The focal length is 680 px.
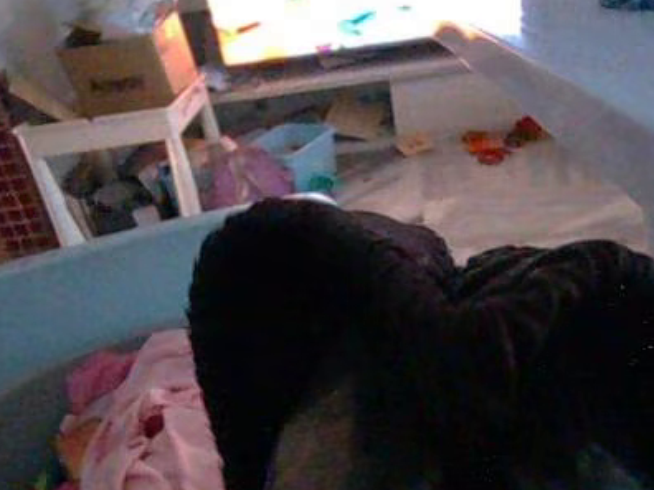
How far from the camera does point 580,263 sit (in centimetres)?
7.3

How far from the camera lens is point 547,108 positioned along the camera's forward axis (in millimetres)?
437

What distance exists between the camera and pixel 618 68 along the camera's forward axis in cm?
42.0

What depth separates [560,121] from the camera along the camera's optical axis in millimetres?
414

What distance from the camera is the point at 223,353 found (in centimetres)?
9.4

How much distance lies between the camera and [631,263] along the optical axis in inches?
2.89

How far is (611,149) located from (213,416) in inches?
12.19

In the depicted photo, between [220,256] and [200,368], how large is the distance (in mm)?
18

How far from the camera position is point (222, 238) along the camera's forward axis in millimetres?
92

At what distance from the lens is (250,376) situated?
0.093 m

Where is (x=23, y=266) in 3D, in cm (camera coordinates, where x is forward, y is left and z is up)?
(56.1, 24.0, -1.8)

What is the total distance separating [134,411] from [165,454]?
0.054m

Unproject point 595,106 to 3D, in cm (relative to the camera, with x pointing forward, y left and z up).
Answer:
(36.5, -15.1, 7.8)
